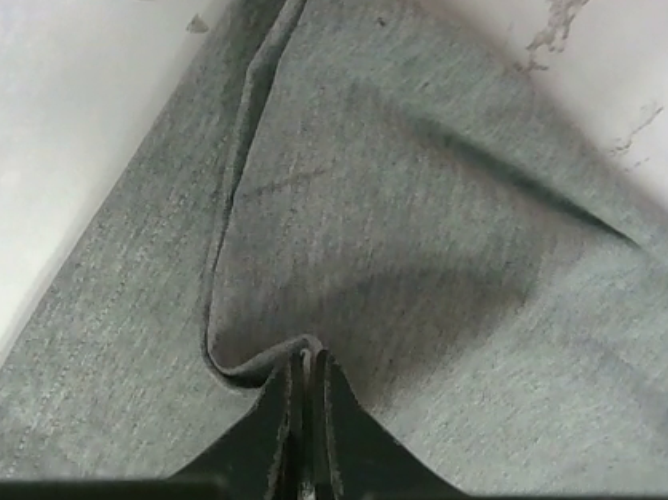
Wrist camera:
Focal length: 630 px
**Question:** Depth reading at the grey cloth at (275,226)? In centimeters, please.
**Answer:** 16.3

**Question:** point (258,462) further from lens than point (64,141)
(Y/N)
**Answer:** N.

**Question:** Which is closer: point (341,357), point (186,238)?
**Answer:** point (186,238)

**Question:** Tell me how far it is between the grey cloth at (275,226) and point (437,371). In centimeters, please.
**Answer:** 7.4

